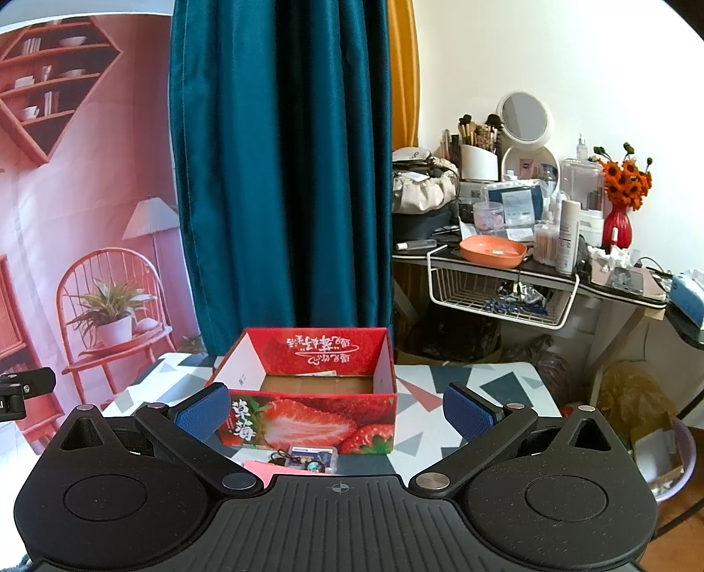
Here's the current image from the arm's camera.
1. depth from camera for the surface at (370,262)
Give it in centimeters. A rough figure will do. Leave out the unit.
73
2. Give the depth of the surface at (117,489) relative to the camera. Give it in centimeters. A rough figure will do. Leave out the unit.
5
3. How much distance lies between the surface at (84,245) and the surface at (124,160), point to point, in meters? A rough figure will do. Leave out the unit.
0.31
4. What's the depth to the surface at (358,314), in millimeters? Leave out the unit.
790
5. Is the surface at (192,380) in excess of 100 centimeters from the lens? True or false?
False.
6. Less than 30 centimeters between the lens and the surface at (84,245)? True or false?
False.
